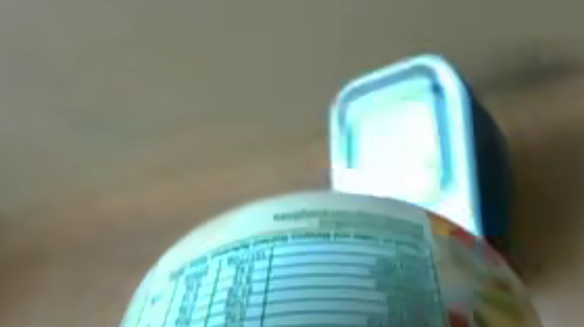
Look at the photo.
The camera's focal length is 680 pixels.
distance from camera to the spot at 126,55? -> 53.9 centimetres
Distance, the white scanner near 416,144 to the spot at 284,225? -> 29.1 centimetres
Depth to the white scanner near 416,144, please. -> 36.9 centimetres
Can you tell me which is farther away, the spot at 224,311 or the spot at 372,3? -> The spot at 372,3
camera to the spot at 574,19 distance pls -> 38.8 centimetres
Range to the spot at 284,225? -> 8.8 centimetres
The spot at 132,248 is how far from the camera? -> 65.7 centimetres
